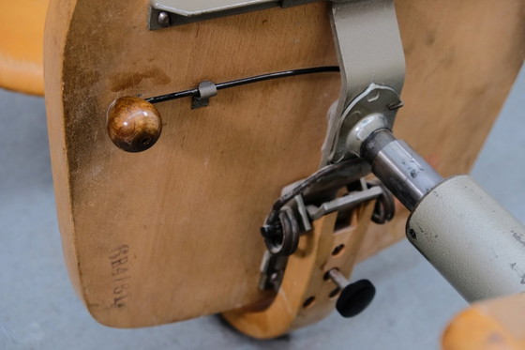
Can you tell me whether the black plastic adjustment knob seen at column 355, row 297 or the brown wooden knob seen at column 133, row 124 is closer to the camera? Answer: brown wooden knob
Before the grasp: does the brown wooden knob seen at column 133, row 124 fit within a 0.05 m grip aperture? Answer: yes
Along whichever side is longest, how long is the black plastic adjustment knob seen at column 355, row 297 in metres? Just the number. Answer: 0.034
